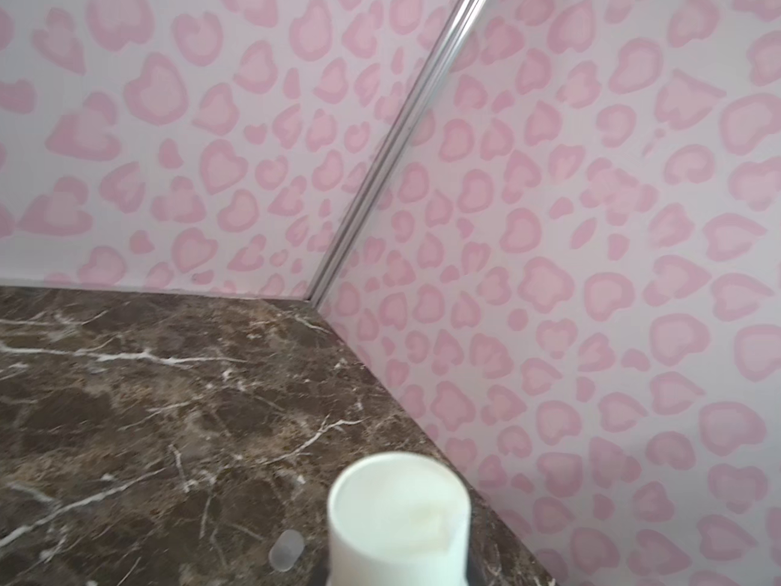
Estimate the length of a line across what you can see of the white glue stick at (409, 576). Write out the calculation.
True size ≈ 2.2 cm
Edge pixels: (329, 576), (465, 577)
Size in pixels = sqrt((465 - 329)^2 + (577 - 576)^2) = 136 px
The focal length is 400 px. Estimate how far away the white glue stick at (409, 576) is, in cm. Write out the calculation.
Distance from the camera = focal length * true size / size in pixels = 400 * 2.2 / 136 = 6.5 cm
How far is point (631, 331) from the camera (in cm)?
61.0
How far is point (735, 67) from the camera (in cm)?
53.8
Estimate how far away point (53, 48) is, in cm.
39.4
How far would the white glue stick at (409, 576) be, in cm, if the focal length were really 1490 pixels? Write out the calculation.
Distance from the camera = focal length * true size / size in pixels = 1490 * 2.2 / 136 = 24.1 cm
